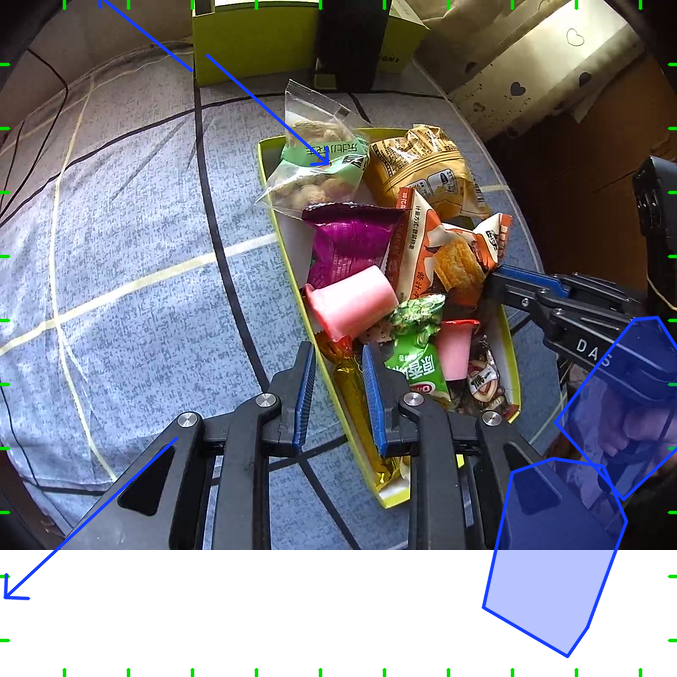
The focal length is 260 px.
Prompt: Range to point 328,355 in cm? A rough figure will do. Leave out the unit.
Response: 16

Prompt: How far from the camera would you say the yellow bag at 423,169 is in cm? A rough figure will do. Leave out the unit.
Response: 16

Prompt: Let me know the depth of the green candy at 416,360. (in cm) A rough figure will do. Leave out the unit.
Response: 15

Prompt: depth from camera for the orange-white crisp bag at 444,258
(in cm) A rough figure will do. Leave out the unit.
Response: 15

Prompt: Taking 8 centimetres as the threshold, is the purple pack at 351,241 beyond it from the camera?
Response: yes

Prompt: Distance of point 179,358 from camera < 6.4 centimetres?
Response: no

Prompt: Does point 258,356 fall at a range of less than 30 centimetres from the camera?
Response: yes

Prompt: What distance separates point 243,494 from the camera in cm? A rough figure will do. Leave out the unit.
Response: 4

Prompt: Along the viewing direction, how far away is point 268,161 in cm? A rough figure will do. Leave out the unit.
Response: 17

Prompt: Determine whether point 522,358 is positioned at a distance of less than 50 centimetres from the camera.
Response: yes

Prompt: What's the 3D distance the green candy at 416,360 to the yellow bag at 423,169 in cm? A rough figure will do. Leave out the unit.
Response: 13

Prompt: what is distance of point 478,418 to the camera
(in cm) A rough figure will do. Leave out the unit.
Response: 7

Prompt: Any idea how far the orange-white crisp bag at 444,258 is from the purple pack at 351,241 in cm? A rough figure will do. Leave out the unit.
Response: 6

